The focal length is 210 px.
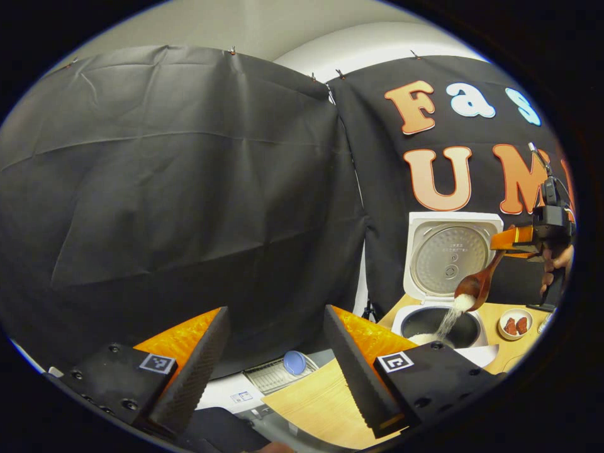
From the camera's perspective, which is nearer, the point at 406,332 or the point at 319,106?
the point at 406,332

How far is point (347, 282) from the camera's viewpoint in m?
1.083

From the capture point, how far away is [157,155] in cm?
37.3

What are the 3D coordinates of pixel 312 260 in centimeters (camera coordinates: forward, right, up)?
(86.4, 4.7, -16.6)

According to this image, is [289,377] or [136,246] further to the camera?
[289,377]

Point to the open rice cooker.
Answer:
(435, 321)

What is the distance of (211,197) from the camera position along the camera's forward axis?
0.492 m

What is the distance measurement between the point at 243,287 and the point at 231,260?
0.131 m

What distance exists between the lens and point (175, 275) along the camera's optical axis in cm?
42.8

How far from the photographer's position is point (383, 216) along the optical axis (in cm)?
103.2

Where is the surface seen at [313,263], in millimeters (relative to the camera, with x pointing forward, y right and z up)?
(871, 51, -183)

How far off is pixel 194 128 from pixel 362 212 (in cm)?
94.7

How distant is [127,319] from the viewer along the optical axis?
12.76 inches

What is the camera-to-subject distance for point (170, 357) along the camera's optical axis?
0.060m

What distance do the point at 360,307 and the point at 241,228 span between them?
1087mm

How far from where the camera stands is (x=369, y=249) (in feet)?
3.695

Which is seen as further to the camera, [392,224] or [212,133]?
[392,224]

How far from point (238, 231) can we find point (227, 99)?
0.520 m
